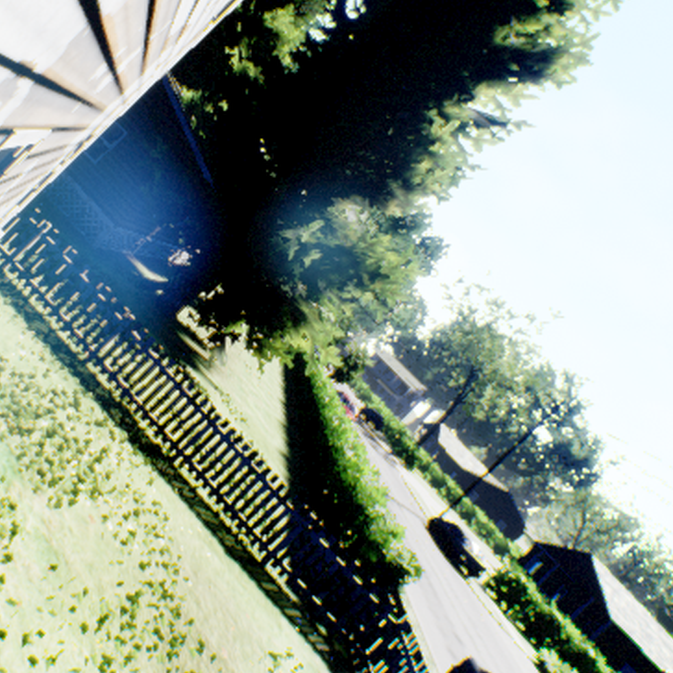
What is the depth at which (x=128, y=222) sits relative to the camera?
1947cm

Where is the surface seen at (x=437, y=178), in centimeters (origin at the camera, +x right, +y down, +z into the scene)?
(316, -525, 1948)

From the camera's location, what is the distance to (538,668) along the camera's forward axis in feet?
110

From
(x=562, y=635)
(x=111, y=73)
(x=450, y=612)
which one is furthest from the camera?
(x=562, y=635)

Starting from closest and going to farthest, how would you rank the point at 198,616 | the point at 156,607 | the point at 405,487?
the point at 156,607, the point at 198,616, the point at 405,487

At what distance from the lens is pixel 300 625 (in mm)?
11232

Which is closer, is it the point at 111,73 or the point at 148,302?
the point at 111,73

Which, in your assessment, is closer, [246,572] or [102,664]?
[102,664]

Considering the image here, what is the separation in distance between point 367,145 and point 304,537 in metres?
12.7

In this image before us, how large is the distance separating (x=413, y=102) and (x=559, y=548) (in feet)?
147

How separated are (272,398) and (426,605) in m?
9.70

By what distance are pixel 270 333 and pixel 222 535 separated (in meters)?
8.77

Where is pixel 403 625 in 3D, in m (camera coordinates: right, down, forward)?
(1.04, 5.07, 12.09)

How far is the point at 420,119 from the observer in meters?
20.1

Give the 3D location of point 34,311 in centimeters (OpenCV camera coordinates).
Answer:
(-580, -47, 1061)

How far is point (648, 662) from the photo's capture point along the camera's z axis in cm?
4841

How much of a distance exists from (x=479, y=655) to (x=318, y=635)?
543 inches

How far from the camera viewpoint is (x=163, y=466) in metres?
10.8

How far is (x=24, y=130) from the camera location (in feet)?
6.96

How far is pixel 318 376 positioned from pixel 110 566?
26682 mm

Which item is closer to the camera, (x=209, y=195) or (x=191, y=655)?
(x=191, y=655)

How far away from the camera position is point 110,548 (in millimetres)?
7557

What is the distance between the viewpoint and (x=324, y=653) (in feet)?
37.1
